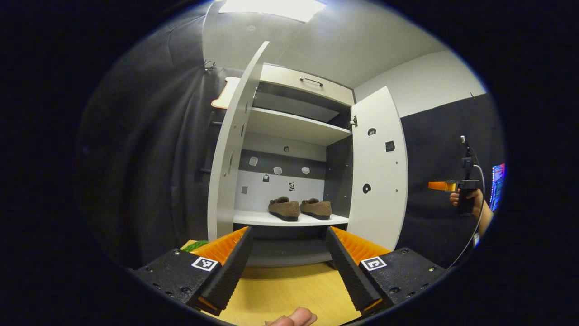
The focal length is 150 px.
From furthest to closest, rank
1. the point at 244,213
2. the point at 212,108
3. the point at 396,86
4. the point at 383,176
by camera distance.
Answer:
the point at 396,86
the point at 212,108
the point at 244,213
the point at 383,176

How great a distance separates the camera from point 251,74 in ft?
0.821

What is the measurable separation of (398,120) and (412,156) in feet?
2.574

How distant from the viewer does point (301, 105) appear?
2.322ft

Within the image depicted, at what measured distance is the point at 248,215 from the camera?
0.504 metres

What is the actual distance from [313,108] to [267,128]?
0.286 m

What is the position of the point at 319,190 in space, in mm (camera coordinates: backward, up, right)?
(-824, -161, 175)

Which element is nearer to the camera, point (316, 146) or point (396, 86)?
point (316, 146)

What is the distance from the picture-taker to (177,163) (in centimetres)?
64.7

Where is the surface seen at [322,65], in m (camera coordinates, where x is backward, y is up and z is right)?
(-1.568, 1.648, 0.477)

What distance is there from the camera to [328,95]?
2.007 ft

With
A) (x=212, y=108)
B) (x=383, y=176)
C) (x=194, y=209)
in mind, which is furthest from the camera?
(x=212, y=108)

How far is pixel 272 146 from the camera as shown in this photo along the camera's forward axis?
0.771 meters

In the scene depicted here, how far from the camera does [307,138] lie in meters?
0.775

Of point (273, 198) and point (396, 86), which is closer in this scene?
point (273, 198)

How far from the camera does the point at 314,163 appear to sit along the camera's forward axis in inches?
32.74

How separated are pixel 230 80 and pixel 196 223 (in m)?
1.119

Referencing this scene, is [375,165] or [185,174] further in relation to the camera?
[185,174]

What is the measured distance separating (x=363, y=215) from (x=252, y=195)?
530 mm

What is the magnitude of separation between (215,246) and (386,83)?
2383mm

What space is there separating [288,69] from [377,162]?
2.107 feet

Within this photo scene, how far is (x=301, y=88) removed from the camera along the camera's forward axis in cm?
57.5

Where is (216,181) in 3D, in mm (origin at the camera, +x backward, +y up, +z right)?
(-192, -26, -106)
